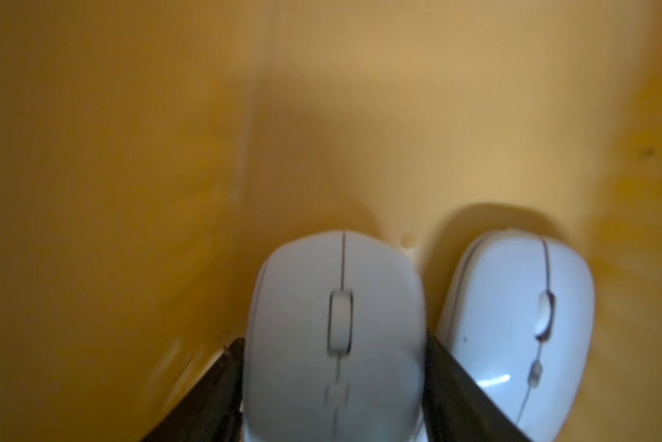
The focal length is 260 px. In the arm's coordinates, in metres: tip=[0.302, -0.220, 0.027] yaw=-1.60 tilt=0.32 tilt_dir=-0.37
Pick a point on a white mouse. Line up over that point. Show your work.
White mouse: pixel (337, 340)
Going straight down, the gripper lands at: (338, 351)
Gap right in the image ~ -0.002 m
Gap up in the image ~ 0.017 m
Image right, in the arm's axes = (cos(yaw), sin(yaw)) = (cos(-1.60), sin(-1.60)) = (-0.029, -1.000)
Image up, in the arm's axes = (-sin(yaw), cos(yaw)) = (1.000, -0.029)
Move = gap right * image right + gap up * image up = -0.002 * (-0.029, -1.000) + 0.017 * (1.000, -0.029) = (0.017, 0.002) m
Goal = tip + move = (0.302, -0.220) + (0.017, 0.002) = (0.319, -0.218) m
Distance to move = sqrt(0.017**2 + 0.002**2) = 0.017 m
Lined up already (within 0.02 m)? 0.017 < 0.02, so yes
